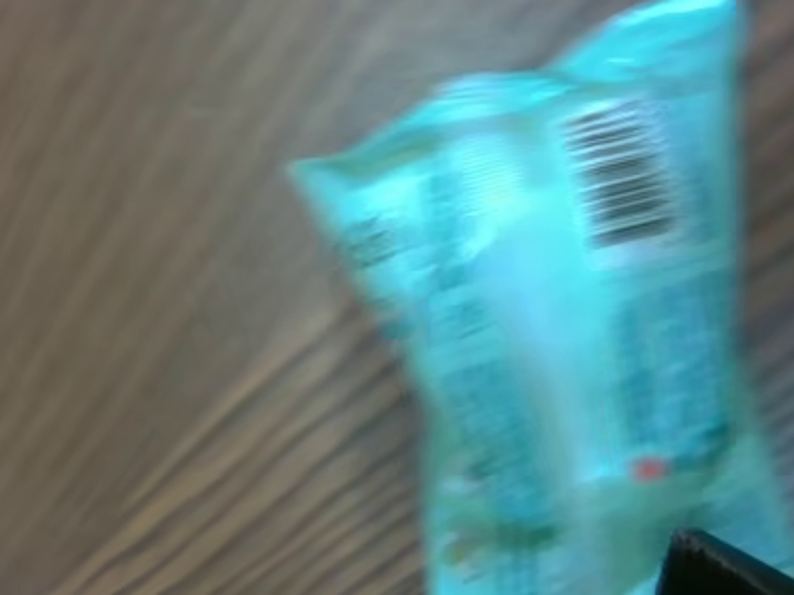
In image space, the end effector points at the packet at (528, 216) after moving up.
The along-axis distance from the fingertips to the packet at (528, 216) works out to 7.9 cm.
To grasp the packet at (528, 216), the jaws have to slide right.
